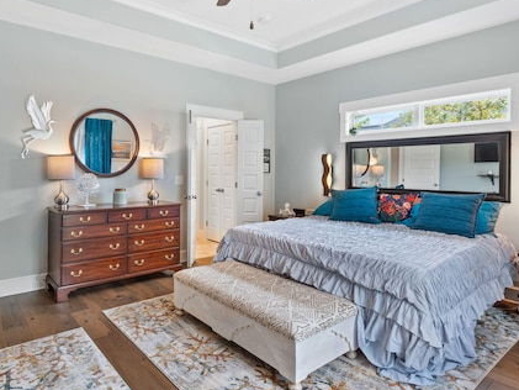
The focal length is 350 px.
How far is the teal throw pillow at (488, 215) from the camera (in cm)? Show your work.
Edges: (492, 201), (481, 234)
Real span ≈ 33.7 cm
Span in the image = √((492 − 481)² + (234 − 201)²) = 35 px
Depth = focal length × real span ÷ span in the image = 350 × 33.7 ÷ 35 = 337.0 cm
